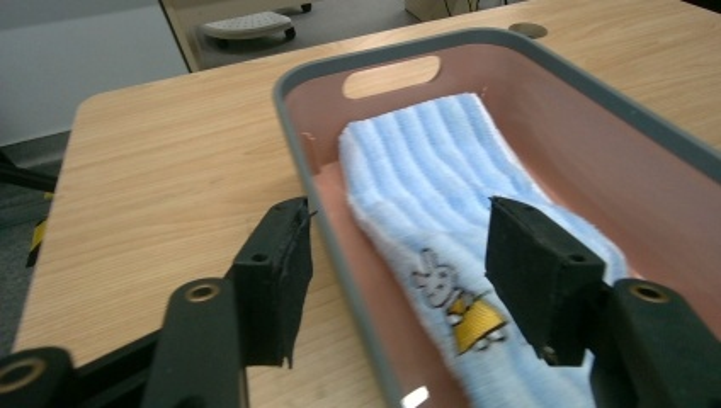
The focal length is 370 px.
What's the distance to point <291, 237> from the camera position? 8.2 centimetres, roughly.
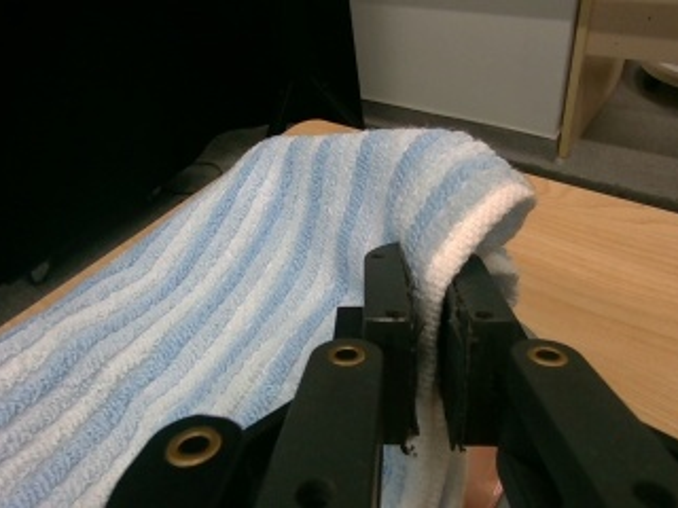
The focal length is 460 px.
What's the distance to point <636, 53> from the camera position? 106.9 centimetres, roughly.
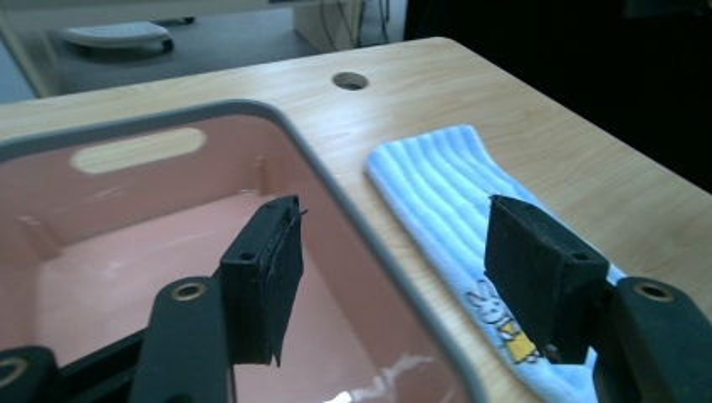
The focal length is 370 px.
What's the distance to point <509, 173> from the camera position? 38.5 centimetres, roughly.
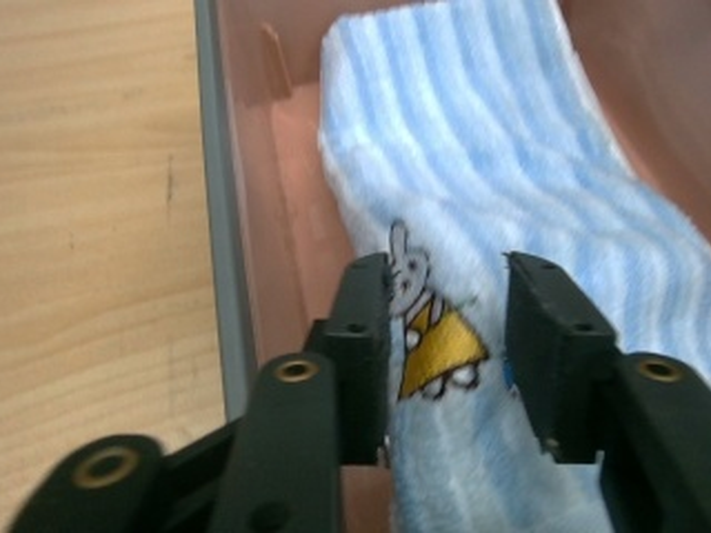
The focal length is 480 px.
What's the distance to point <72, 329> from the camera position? 20.5 centimetres, roughly.
